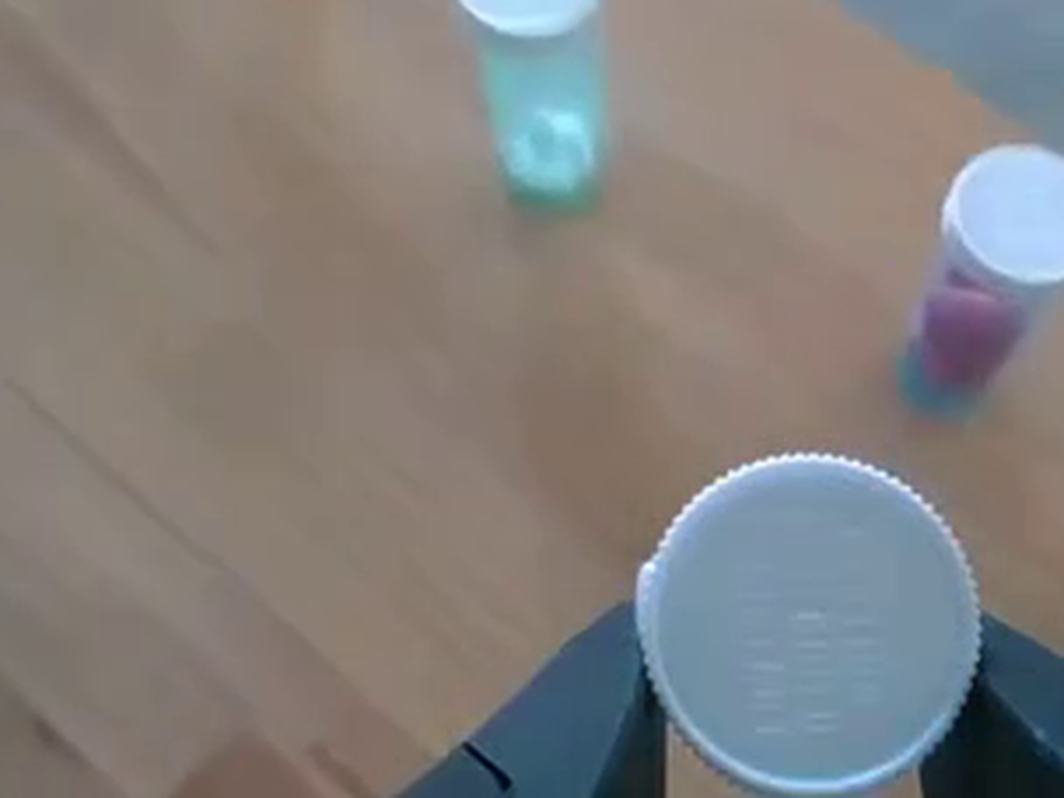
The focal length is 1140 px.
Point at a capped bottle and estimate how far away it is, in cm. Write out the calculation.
Location: (810, 621)
Edge pixels: (750, 462), (872, 786)
Apparent span = sqrt((872 - 750)^2 + (786 - 462)^2) = 346 px
Real span ≈ 2.7 cm
Distance from the camera = focal length * real span / apparent span = 1140 * 2.7 / 346 = 8.9 cm
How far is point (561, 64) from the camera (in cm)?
21.4
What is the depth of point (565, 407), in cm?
24.3
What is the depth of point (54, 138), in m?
0.263
